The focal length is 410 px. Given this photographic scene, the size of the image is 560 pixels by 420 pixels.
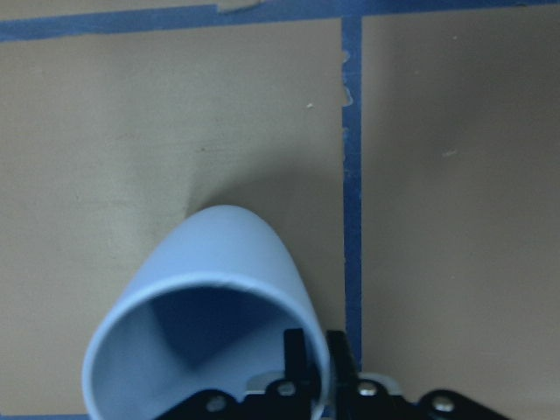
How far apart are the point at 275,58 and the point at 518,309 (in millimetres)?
199

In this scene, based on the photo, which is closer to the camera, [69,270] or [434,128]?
[434,128]

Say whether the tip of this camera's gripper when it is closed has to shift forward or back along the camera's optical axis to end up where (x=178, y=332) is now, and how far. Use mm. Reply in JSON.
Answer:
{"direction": "forward", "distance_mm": 34}

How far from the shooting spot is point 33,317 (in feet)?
0.81

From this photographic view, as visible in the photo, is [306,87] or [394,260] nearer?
[306,87]

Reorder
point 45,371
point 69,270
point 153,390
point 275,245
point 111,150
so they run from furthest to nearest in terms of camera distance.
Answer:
1. point 45,371
2. point 69,270
3. point 111,150
4. point 275,245
5. point 153,390

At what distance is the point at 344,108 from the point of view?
0.21 m

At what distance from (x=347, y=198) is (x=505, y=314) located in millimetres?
120

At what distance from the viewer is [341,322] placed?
9.59 inches

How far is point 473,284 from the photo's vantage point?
0.769ft

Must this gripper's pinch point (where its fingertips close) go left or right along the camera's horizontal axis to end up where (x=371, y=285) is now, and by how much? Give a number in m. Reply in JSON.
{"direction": "right", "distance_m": 0.039}

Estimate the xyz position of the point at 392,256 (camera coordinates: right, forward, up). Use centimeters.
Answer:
(6.2, 23.0, -2.6)

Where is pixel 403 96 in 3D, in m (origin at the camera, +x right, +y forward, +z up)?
(0.061, 0.204, 0.058)

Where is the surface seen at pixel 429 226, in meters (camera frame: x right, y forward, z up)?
(0.081, 0.224, -0.008)

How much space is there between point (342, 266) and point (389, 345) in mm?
61

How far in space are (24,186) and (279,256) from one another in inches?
5.89

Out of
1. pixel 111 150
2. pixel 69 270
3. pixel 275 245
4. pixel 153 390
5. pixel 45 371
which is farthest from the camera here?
pixel 45 371

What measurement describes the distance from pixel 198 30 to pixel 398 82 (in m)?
0.10

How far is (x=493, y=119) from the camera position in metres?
0.21

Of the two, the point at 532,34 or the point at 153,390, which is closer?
the point at 153,390

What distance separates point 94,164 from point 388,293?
179mm

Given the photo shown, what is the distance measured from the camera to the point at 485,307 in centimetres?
23.9

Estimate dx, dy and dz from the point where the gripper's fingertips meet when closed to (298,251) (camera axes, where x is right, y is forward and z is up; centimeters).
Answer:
(-0.3, 7.0, 3.5)

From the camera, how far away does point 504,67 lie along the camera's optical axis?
0.652ft

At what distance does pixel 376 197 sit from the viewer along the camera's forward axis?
0.721ft

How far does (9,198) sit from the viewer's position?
0.22 meters

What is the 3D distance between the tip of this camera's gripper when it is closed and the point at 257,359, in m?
0.04
